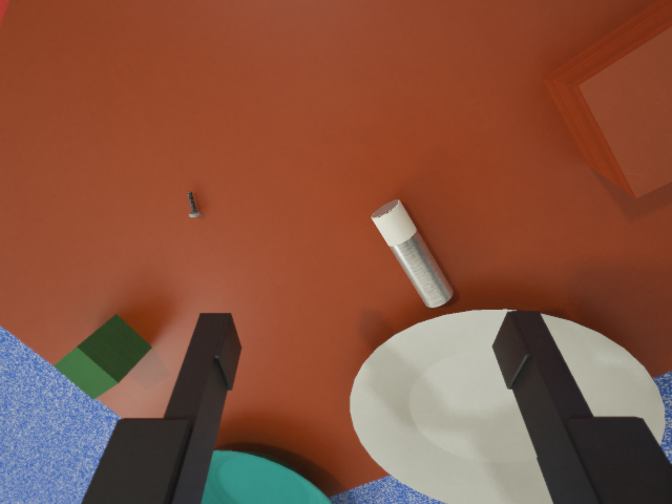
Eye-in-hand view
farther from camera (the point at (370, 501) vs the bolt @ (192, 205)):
The point at (370, 501).
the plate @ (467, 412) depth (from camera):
27.0 cm.
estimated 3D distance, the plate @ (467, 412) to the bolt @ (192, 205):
23.8 cm.
